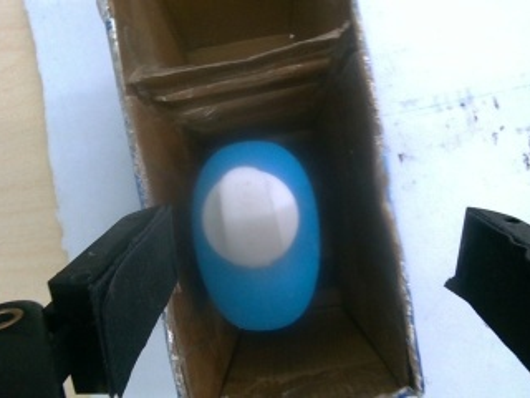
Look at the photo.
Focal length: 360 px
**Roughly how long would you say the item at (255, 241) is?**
0.081 m end to end.

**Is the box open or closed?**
The box is open at the top.

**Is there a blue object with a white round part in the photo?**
Yes, there is a blue object with a white round part.

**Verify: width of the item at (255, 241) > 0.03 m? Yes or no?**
Yes.

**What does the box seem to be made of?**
Brown cardboard

